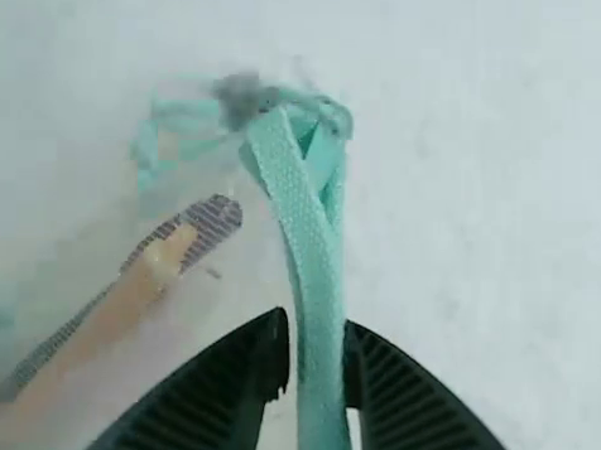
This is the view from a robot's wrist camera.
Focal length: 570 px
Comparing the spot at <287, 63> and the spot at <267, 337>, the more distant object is the spot at <287, 63>.
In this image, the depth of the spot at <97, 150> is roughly 26.5 centimeters.
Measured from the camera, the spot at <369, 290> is 24.3 centimeters away.
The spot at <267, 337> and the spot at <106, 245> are 15.8 centimeters apart.
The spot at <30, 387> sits 25.2 centimeters from the camera.
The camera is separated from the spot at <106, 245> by 25.9 centimeters.
